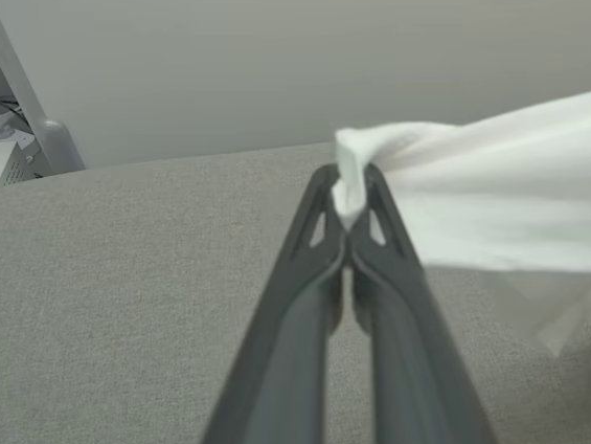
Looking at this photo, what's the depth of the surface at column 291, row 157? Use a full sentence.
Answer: The distance between the lens and the surface at column 291, row 157 is 21.0 in.
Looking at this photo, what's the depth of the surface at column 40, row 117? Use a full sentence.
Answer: The distance between the lens and the surface at column 40, row 117 is 30.0 in.
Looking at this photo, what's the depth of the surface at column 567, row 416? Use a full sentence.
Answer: The distance between the lens and the surface at column 567, row 416 is 13.6 in.
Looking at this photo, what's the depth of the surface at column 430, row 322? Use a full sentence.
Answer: The distance between the lens and the surface at column 430, row 322 is 2.7 in.
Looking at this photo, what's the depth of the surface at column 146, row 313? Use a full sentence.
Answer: The distance between the lens and the surface at column 146, row 313 is 16.3 in.
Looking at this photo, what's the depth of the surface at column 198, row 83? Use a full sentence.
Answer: The distance between the lens and the surface at column 198, row 83 is 28.1 in.
